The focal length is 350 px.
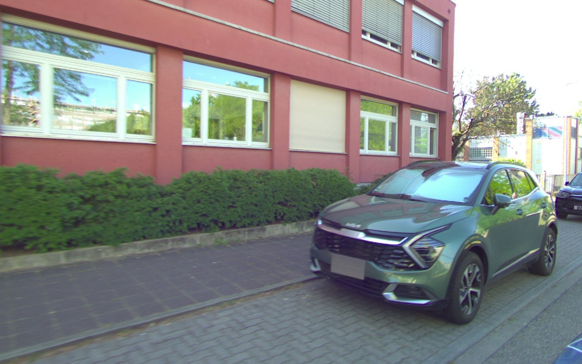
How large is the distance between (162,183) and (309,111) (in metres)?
4.72

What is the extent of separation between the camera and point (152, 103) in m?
7.33

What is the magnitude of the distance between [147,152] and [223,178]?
1.92 m

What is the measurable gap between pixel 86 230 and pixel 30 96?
775 cm

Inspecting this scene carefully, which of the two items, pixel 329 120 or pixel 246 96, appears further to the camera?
pixel 329 120

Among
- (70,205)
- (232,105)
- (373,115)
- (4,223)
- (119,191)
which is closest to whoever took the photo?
(4,223)

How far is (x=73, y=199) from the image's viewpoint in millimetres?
5044

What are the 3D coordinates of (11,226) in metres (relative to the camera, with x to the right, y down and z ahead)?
(-3.58, 0.54, 4.58)

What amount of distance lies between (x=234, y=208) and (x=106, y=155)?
267 centimetres

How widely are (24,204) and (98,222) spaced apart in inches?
37.6

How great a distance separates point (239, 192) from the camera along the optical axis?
667 centimetres

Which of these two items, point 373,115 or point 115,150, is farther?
point 373,115

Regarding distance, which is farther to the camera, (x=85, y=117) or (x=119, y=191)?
(x=85, y=117)

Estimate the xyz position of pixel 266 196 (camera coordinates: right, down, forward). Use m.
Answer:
(-0.49, 0.28, 7.03)

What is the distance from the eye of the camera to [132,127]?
27.0ft

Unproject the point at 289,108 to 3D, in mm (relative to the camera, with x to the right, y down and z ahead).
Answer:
(-30, -1909, 9452)

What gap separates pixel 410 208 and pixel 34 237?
15.9ft

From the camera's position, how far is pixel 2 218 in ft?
14.5

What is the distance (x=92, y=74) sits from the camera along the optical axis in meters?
6.70

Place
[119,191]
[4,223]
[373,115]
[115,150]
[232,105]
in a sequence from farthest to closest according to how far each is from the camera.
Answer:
[373,115], [232,105], [115,150], [119,191], [4,223]

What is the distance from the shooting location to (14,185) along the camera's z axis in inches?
181

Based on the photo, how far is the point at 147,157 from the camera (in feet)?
23.8

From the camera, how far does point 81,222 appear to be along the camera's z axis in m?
5.18
